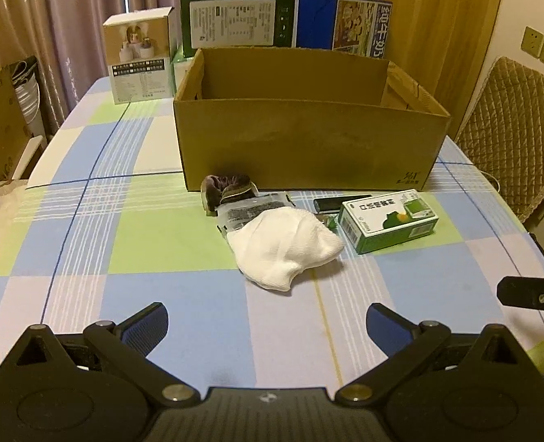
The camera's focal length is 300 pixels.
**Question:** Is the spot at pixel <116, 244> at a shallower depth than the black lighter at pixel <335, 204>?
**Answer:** Yes

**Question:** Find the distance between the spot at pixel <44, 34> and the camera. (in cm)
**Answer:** 97.6 centimetres

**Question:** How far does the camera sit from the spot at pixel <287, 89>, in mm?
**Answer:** 499 millimetres

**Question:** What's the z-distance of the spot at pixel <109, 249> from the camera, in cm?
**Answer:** 31.2 centimetres

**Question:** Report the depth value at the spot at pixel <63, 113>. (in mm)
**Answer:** 1338 millimetres

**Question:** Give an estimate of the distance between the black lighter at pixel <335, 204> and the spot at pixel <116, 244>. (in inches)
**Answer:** 10.6 inches

